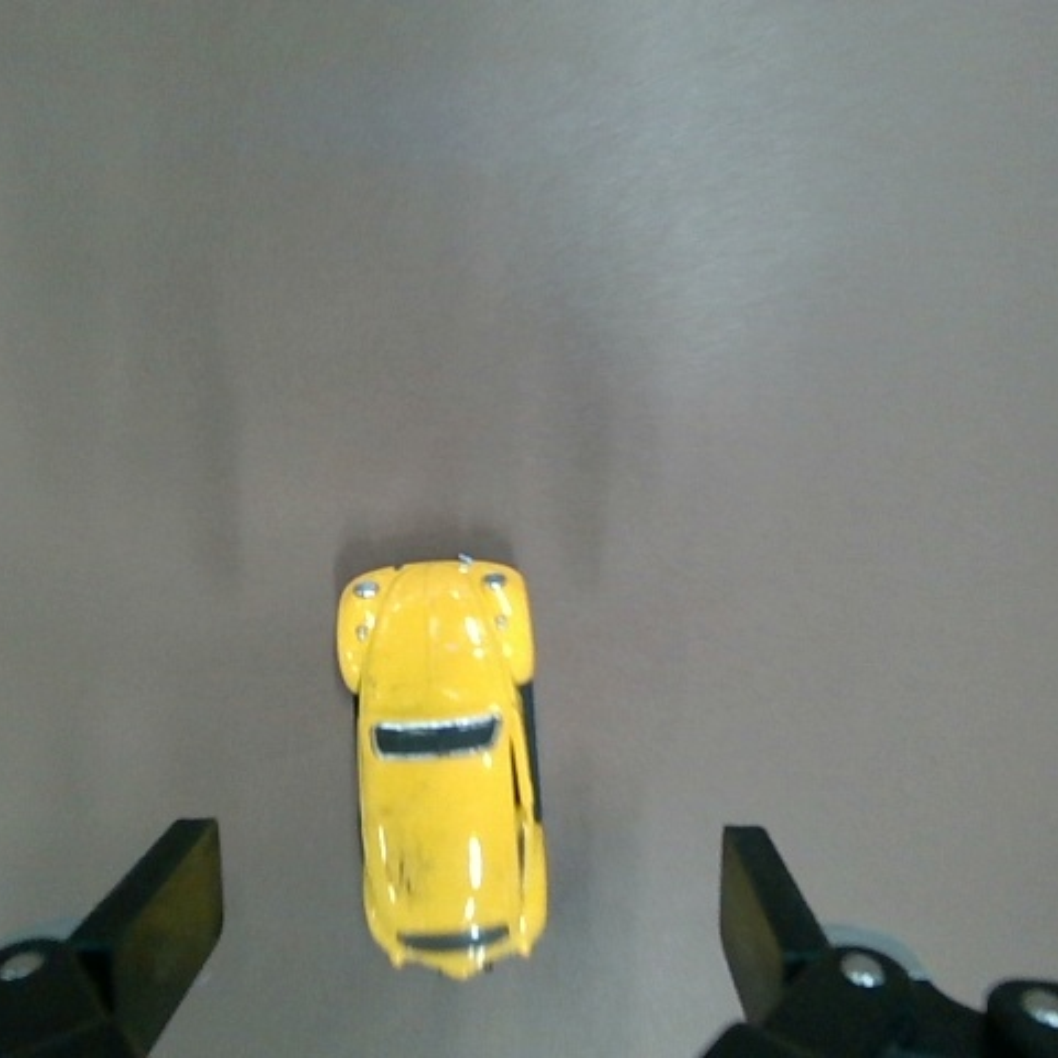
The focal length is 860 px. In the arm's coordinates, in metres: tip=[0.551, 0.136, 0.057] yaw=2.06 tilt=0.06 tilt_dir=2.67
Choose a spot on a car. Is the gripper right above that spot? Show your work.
Car: pixel (444, 763)
Spot straight below the gripper: (479, 787)
Error right in the image ≈ -0.008 m
Error up in the image ≈ 0.006 m
Image right, in the arm's axes = (cos(yaw), sin(yaw)) = (cos(2.06), sin(2.06)) = (-0.470, 0.883)
Image up, in the arm's axes = (-sin(yaw), cos(yaw)) = (-0.883, -0.470)
Move = error right · image right + error up · image up = -0.008 · (-0.470, 0.883) + 0.006 · (-0.883, -0.470) = (-0.002, -0.010) m
New position = tip + move = (0.551, 0.136) + (-0.002, -0.010) = (0.549, 0.126) m
Length of the move = √((-0.002)² + (-0.010)²) = 0.010 m
Lined up (within 0.02 m)? 0.010 < 0.02, so yes
